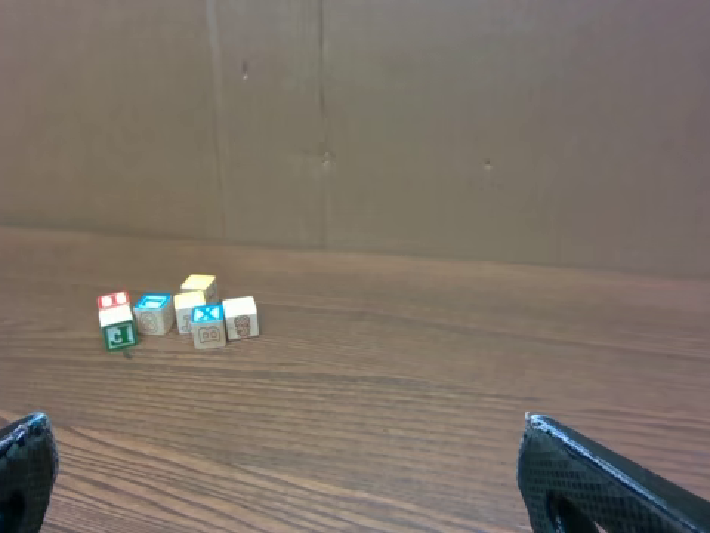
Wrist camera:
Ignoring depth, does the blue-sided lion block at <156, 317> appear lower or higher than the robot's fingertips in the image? In the image, the blue-sided lion block at <156, 317> appears higher than the robot's fingertips.
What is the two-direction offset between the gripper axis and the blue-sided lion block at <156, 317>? You'd move 128 millimeters left and 173 millimeters down.
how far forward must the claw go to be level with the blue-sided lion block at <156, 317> Around 336 millimeters to go.
